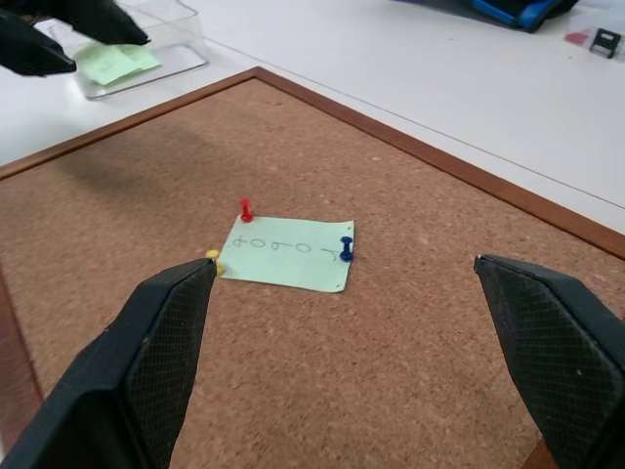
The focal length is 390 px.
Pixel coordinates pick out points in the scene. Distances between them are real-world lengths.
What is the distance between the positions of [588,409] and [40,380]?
21.1 centimetres

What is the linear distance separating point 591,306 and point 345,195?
0.194 meters

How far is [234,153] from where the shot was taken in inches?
11.86

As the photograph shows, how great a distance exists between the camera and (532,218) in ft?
0.755

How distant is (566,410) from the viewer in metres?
0.067

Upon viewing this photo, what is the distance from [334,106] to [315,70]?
13.9 cm

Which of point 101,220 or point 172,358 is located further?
point 101,220

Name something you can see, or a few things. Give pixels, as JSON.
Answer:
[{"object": "clear box", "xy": [176, 59]}]

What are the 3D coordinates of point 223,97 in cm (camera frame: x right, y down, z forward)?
(-8.3, -13.4, 37.6)

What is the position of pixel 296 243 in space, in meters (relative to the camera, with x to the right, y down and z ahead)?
(-0.007, 0.006, 0.228)

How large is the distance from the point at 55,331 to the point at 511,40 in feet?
1.871

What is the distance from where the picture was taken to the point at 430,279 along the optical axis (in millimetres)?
204

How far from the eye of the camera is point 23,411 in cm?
17.0

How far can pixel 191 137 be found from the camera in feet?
1.065

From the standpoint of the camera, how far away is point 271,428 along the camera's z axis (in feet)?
0.512

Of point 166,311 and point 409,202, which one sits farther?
point 409,202

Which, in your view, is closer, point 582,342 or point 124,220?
point 582,342

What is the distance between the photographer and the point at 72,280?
0.723ft
